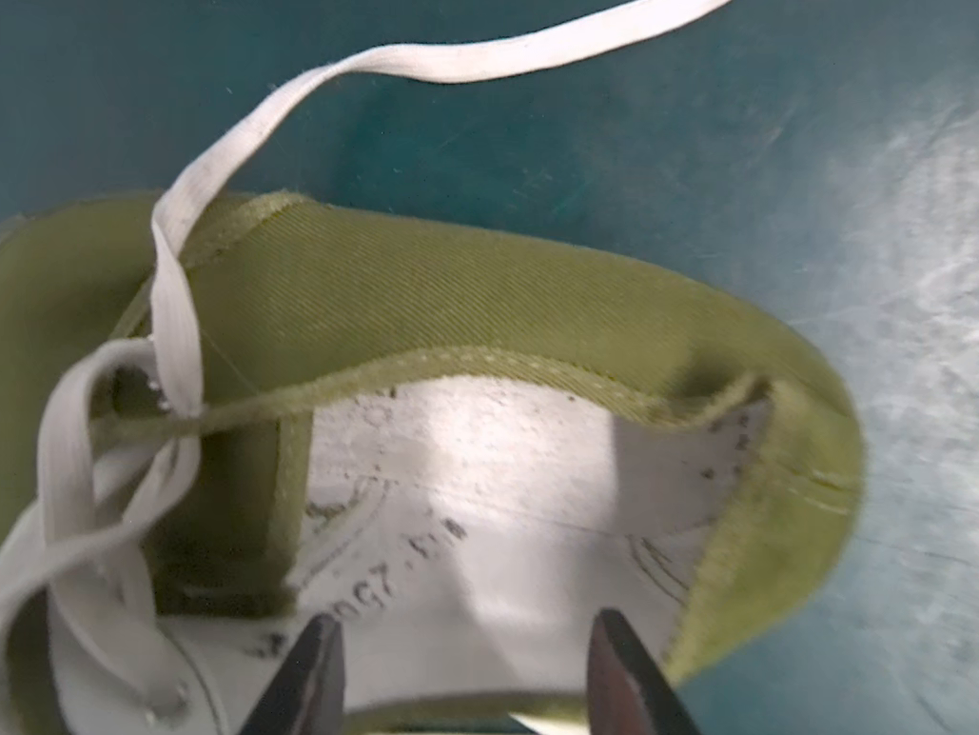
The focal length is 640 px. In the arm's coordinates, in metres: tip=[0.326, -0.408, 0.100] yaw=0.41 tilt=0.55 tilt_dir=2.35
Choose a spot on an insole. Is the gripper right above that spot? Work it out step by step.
Insole: pixel (501, 512)
Where the gripper would land: (518, 533)
Gap right in the image ~ -0.004 m
Gap up in the image ~ 0.004 m
Image right, in the arm's axes = (cos(yaw), sin(yaw)) = (cos(0.41), sin(0.41)) = (0.917, 0.399)
Image up, in the arm's axes = (-sin(yaw), cos(yaw)) = (-0.399, 0.917)
Move = gap right * image right + gap up * image up = -0.004 * (0.917, 0.399) + 0.004 * (-0.399, 0.917) = (-0.005, 0.002) m
New position = tip + move = (0.326, -0.408) + (-0.005, 0.002) = (0.321, -0.406) m
Distance to move = sqrt((-0.005)**2 + 0.002**2) = 0.005 m
Lined up (within 0.02 m)? 0.005 < 0.02, so yes
